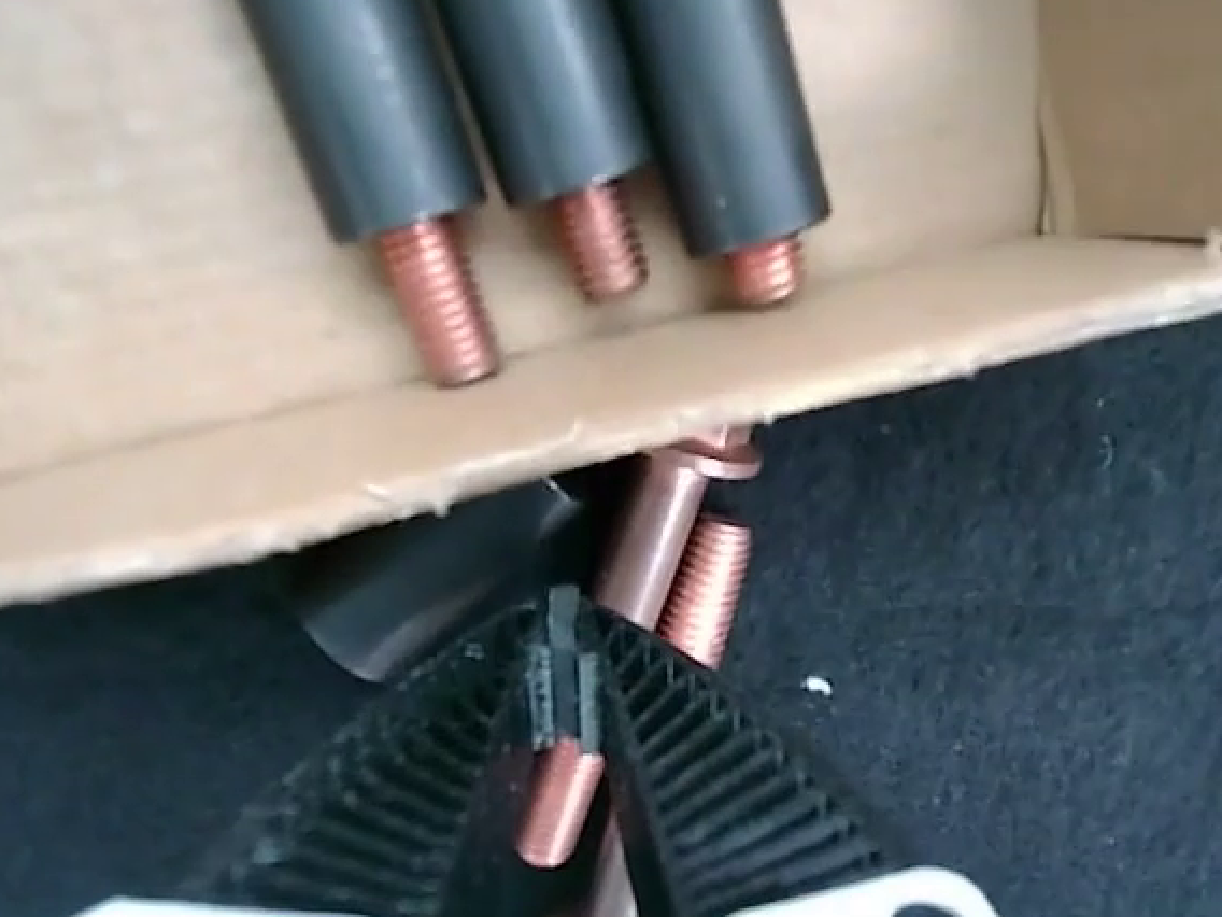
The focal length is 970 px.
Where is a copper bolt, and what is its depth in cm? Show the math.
Pixel: (422, 255)
Edges: (412, 224), (470, 382)
Size in pixels = sqrt((470 - 412)^2 + (382 - 224)^2) = 168 px
True size: about 2.1 cm
Depth = focal length * true size / size in pixels = 970 * 2.1 / 168 = 12.1 cm
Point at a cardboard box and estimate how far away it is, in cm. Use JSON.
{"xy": [211, 399], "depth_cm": 13.4}
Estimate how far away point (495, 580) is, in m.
0.139
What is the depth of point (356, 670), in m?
0.138
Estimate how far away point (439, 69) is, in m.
0.118
